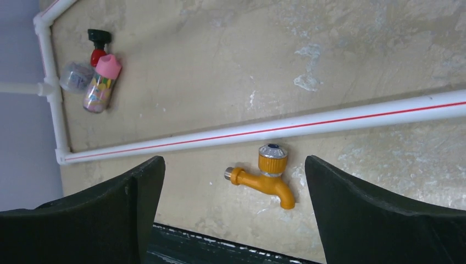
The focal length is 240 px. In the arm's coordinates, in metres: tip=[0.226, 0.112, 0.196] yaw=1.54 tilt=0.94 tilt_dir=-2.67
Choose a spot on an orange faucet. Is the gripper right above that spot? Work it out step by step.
Orange faucet: pixel (267, 182)
Going straight down, the gripper lands at: (317, 134)
Error right in the picture ≈ -0.055 m
Error up in the picture ≈ -0.065 m
Picture right, in the arm's axes = (cos(yaw), sin(yaw)) = (cos(1.54), sin(1.54)) = (0.031, 1.000)
Picture up, in the arm's axes = (-sin(yaw), cos(yaw)) = (-1.000, 0.031)
Move = error right × picture right + error up × picture up = -0.055 × (0.031, 1.000) + (-0.065) × (-1.000, 0.031) = (0.063, -0.057) m
Goal = tip + move = (0.226, 0.112) + (0.063, -0.057) = (0.289, 0.055) m
Length of the move = √(0.063² + (-0.057)²) = 0.085 m
Lined up (within 0.02 m)? 0.085 ≥ 0.02, so no
